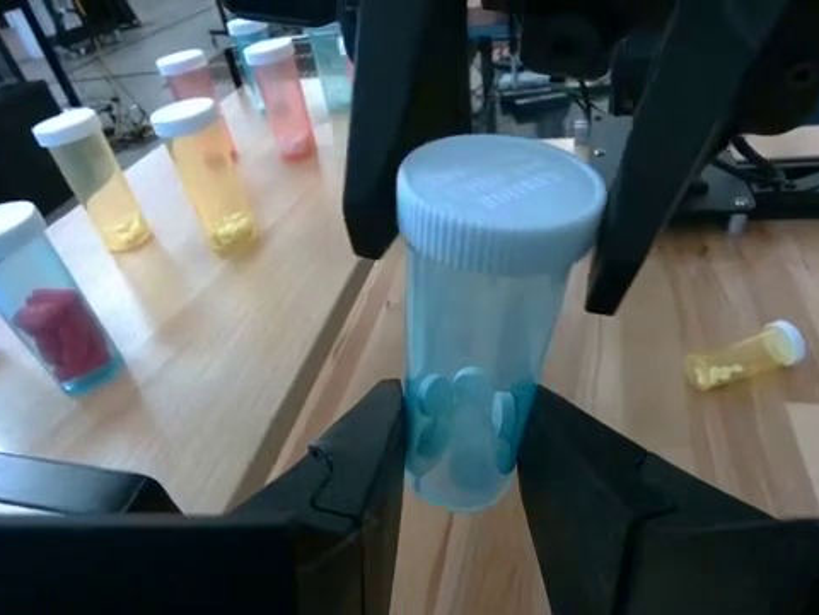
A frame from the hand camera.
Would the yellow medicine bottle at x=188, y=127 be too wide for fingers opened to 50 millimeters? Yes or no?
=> no
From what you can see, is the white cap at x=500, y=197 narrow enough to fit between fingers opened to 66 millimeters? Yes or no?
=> yes
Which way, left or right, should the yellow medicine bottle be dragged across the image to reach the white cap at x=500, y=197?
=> right
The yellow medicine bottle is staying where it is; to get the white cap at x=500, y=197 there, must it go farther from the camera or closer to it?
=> farther
